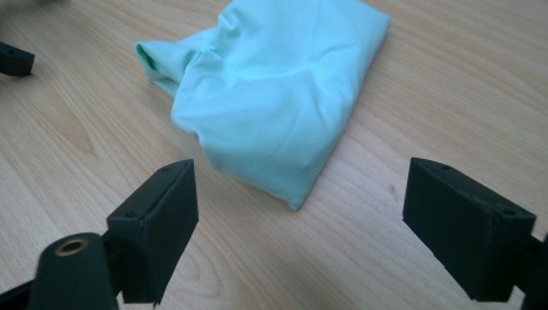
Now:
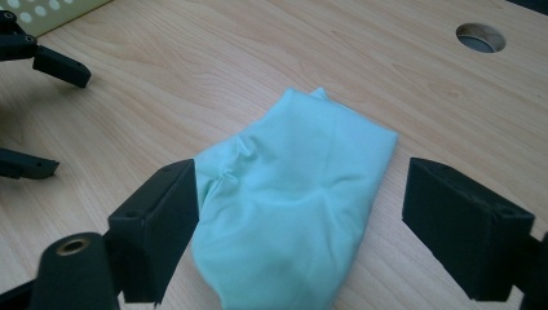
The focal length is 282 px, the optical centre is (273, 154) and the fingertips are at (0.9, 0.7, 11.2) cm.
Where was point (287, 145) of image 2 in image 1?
[273, 19]
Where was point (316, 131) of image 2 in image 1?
[303, 6]
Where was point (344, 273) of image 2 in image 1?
[334, 132]
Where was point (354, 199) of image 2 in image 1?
[345, 68]
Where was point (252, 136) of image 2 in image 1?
[235, 9]
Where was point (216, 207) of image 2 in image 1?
[197, 75]
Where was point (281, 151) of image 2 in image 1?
[265, 24]
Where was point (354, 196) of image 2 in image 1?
[345, 66]
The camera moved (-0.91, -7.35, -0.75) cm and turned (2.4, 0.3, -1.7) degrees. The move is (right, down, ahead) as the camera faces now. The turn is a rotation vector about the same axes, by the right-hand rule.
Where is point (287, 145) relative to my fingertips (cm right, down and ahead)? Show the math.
Match in image 1: (273, 19)
Lens distortion: small
With the camera's turn undone = (273, 19) rotated by (-2.4, -0.3, 1.7) degrees = (275, 33)
Disparity in y = 33 - 145 = -112 px
Pixels from centre = 33 - 154 = -121 px
Depth = (focal length * move down - pixels from centre * move ahead) / disparity = (282 * (-7.35) - (-121) * (-0.75)) / (-112) = (-2072.7 - 90.75) / (-112) = -2163.45 / (-112) = 19.3 cm
Right of the camera = (x - centre x) * depth / focal length = (287 - 273) * 19.3 / 282 = 1.0 cm
Down from the camera = (y - centre y) * depth / focal length = (145 - 154) * 19.3 / 282 = -0.6 cm
Offset = (right, down, depth) - fingertips = (1.0, -0.6, 19.3) - (0.9, 0.7, 11.2) = (0.1, -1.3, 8.1) cm
Would the fingertips close on that exact spot? no
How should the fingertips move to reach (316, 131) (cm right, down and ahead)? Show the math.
Match in image 1: (303, 6)
Lens distortion: small
With the camera's turn undone = (303, 6) rotated by (-2.4, -0.3, 1.7) degrees = (305, 22)
Disparity in y = 22 - 131 = -109 px
Pixels from centre = 22 - 154 = -132 px
Depth = (focal length * move down - pixels from centre * move ahead) / disparity = (282 * (-7.35) - (-132) * (-0.75)) / (-109) = (-2072.7 - 99) / (-109) = -2171.7 / (-109) = 19.9 cm
Right of the camera = (x - centre x) * depth / focal length = (316 - 273) * 19.9 / 282 = 3.0 cm
Down from the camera = (y - centre y) * depth / focal length = (131 - 154) * 19.9 / 282 = -1.6 cm
Offset = (right, down, depth) - fingertips = (3.0, -1.6, 19.9) - (0.9, 0.7, 11.2) = (2.1, -2.3, 8.7) cm
Would the fingertips close on that exact spot? no
